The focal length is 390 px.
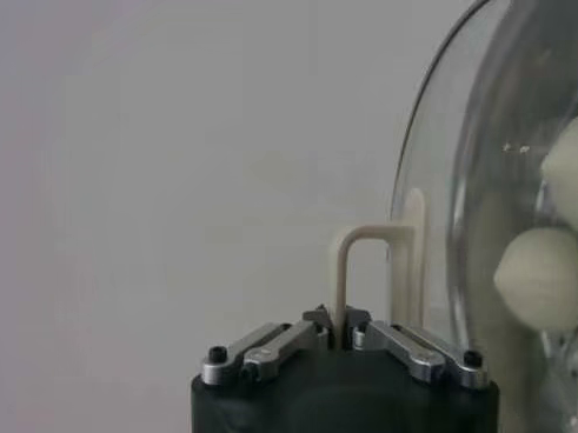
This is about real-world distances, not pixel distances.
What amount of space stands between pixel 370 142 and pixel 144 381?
429 mm

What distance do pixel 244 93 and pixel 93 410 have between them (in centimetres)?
45.8

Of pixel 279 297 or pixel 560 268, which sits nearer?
pixel 560 268

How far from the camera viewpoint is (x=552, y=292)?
234mm

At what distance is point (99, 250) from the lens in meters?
0.529

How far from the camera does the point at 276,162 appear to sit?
521 millimetres

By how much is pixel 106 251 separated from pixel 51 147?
0.514 feet

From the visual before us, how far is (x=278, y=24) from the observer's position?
20.69 inches

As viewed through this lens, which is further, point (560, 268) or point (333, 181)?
point (333, 181)

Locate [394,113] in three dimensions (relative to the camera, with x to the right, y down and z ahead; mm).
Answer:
(143, -138, 510)

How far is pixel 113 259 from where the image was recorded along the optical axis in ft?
1.731

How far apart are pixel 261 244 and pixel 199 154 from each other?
0.145 meters

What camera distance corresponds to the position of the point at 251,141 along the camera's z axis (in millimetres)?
526

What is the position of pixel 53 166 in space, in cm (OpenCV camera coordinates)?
(-31.1, -6.6, 53.6)

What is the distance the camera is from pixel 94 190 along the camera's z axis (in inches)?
20.95

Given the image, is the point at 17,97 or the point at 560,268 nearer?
the point at 560,268

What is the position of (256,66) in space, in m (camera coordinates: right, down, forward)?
(-0.044, -0.203, 0.529)

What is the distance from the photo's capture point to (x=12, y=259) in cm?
53.3

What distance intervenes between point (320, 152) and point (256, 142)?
88 mm

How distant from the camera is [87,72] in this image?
53.6 centimetres

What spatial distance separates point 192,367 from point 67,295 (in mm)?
190
